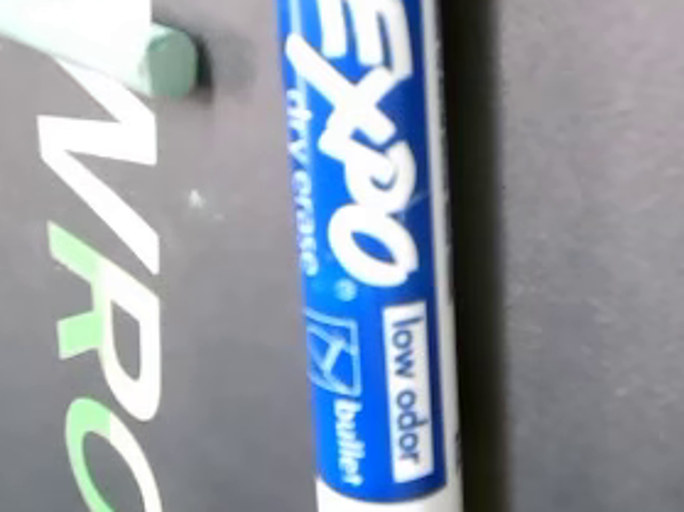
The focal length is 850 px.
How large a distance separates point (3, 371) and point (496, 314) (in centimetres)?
15.8

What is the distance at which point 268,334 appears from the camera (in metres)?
0.133

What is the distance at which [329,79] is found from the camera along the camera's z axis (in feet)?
0.274

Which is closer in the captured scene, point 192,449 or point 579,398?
point 579,398

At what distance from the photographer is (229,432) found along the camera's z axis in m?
0.150

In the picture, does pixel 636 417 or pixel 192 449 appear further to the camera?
pixel 192 449

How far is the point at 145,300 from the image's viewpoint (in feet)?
0.519

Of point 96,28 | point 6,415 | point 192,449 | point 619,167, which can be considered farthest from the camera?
point 6,415

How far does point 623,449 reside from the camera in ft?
0.299

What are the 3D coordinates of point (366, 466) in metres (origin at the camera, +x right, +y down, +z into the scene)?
(0.003, 0.024, 0.097)

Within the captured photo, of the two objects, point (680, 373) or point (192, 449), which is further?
point (192, 449)

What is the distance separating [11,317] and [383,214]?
0.144m

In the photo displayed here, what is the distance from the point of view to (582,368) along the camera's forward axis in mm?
92

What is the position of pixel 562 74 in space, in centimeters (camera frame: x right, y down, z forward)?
(2.2, -1.8, 8.3)

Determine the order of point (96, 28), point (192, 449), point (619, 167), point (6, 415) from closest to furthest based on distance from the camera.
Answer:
point (619, 167) < point (96, 28) < point (192, 449) < point (6, 415)

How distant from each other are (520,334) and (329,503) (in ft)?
0.101

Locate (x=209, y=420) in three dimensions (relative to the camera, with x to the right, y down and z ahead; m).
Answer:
(-0.023, 0.029, 0.154)

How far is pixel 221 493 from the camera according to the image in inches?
6.24

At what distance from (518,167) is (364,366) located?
2.7 cm

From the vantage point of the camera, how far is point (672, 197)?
0.078m

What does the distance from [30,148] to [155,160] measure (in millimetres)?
44

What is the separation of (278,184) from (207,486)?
0.226 ft

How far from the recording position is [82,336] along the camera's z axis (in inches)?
7.15
